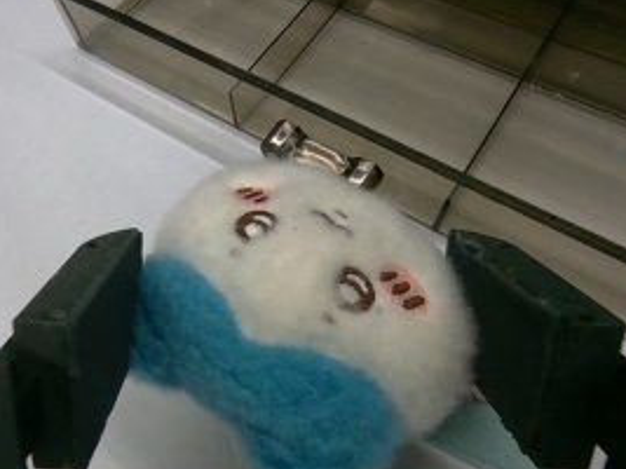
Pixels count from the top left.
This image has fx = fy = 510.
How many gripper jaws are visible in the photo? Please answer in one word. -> Two
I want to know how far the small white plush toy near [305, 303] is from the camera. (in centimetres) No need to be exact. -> 7 centimeters
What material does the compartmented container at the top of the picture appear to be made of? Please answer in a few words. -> Transparent tinted plastic
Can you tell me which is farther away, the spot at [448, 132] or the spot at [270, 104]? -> the spot at [448, 132]
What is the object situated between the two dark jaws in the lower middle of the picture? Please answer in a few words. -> A plush toy
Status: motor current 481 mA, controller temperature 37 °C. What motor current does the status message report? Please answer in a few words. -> 481 mA
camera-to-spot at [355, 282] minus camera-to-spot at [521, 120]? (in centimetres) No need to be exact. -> -10 centimeters
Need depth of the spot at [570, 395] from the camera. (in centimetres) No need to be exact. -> 7 centimeters
